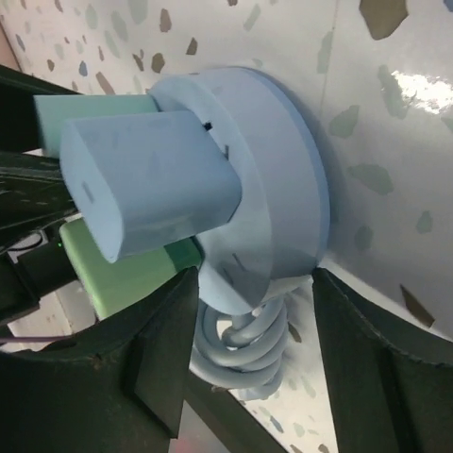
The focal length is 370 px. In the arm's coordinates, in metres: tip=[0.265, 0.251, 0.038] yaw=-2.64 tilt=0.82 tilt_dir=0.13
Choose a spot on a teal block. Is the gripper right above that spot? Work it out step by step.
Teal block: at (55, 109)
Spot straight below the gripper: (255, 276)
Gap right in the picture ≈ -0.061 m
Gap up in the picture ≈ 0.062 m
Picture right, in the arm's axes = (cos(yaw), sin(yaw)) = (cos(-2.64), sin(-2.64)) = (-0.877, -0.481)
Picture up, in the arm's axes = (-sin(yaw), cos(yaw)) = (0.481, -0.877)
Move = gap right * picture right + gap up * picture up = -0.061 * (-0.877, -0.481) + 0.062 * (0.481, -0.877) = (0.083, -0.025) m
New position = tip + move = (0.265, 0.251) + (0.083, -0.025) = (0.348, 0.226) m
Distance to move = sqrt(0.083^2 + (-0.025)^2) = 0.087 m
Lined up (within 0.02 m)? 0.087 >= 0.02, so no
